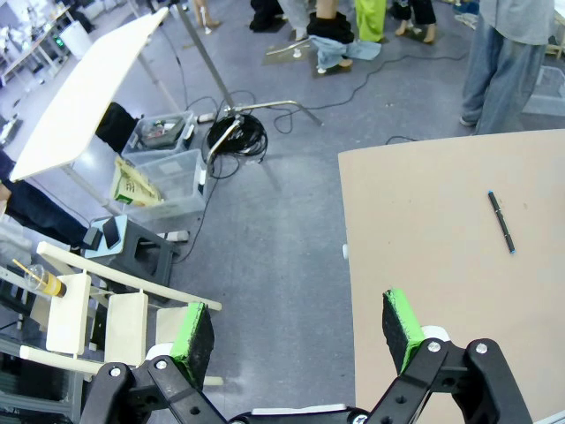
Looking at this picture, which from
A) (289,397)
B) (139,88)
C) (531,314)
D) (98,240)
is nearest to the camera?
(531,314)

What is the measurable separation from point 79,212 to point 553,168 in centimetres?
274.9

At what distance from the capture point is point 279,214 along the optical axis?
1.67m

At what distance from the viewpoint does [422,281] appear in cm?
50.0

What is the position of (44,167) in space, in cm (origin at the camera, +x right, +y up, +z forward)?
(-98.4, 20.4, 105.9)

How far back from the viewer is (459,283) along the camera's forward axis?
18.84 inches

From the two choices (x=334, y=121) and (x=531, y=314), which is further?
(x=334, y=121)

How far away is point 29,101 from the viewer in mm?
4335

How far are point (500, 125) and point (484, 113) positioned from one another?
0.333ft

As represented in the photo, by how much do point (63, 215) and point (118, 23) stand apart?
15.235ft

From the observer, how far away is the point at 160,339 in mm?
1333

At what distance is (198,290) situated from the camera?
1582 millimetres

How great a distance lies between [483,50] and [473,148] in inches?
34.71

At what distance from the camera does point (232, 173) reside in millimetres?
1897

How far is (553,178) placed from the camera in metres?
0.50

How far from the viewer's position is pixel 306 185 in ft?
5.61

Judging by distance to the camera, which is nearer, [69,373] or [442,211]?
[442,211]

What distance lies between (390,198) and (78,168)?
111.12 inches

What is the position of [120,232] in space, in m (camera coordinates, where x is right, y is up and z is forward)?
(-0.728, -0.073, 1.316)

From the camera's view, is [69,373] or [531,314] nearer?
[531,314]

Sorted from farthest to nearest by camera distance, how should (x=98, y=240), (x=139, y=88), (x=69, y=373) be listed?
(x=139, y=88), (x=69, y=373), (x=98, y=240)

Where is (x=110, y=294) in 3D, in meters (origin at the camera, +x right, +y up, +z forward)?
(-0.763, -0.347, 1.258)

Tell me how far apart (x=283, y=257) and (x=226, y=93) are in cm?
99.1
